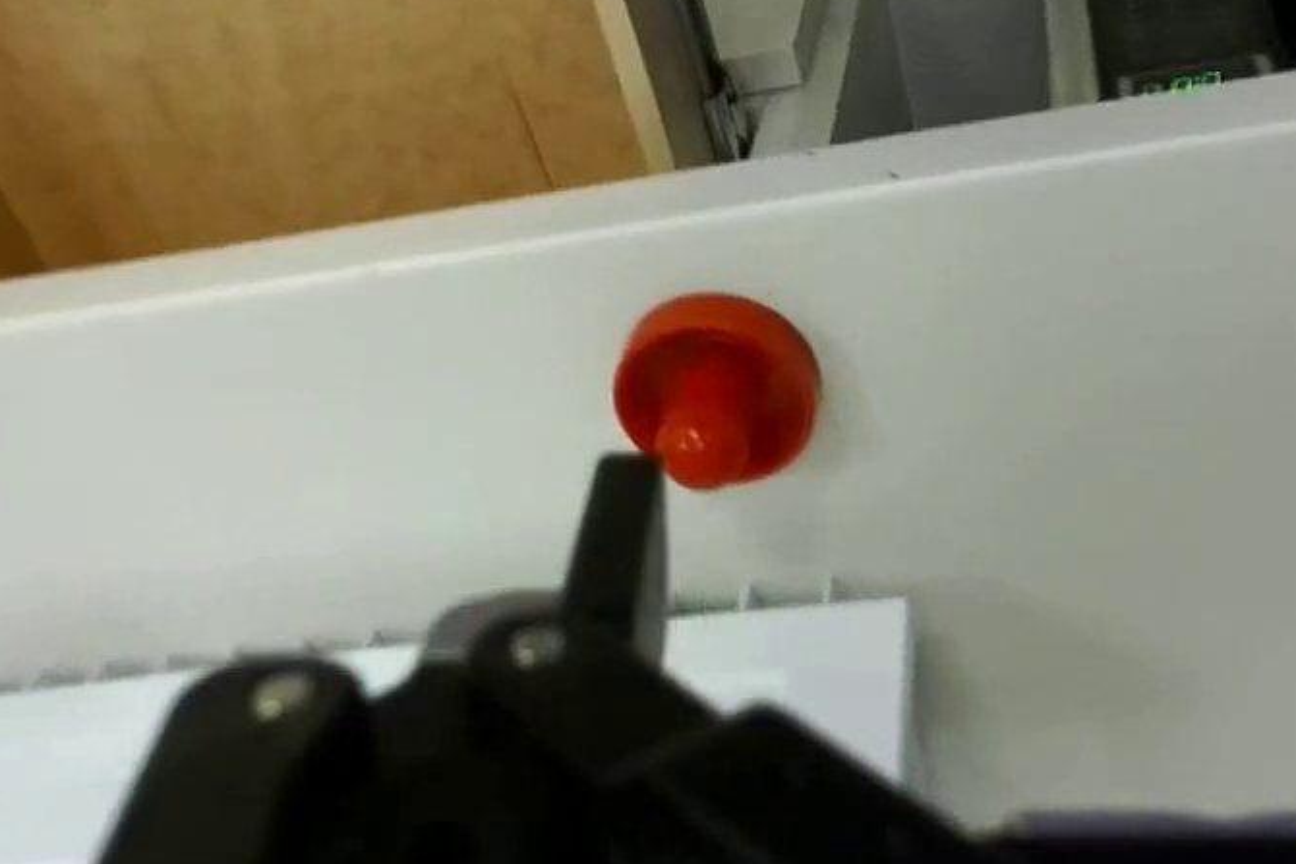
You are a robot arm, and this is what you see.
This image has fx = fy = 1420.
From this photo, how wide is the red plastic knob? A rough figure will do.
About 7cm

